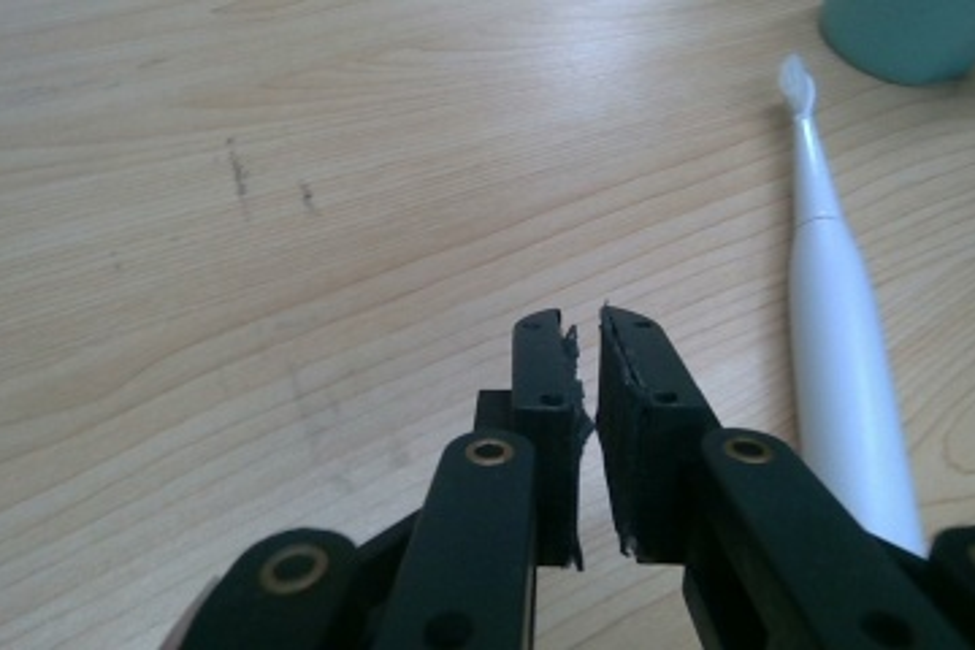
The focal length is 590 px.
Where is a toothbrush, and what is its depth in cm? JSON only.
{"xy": [843, 391], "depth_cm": 15.7}
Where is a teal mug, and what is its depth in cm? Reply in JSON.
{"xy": [916, 41], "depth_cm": 23.8}
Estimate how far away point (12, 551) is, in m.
0.15
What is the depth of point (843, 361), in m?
0.16
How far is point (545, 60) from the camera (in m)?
0.25
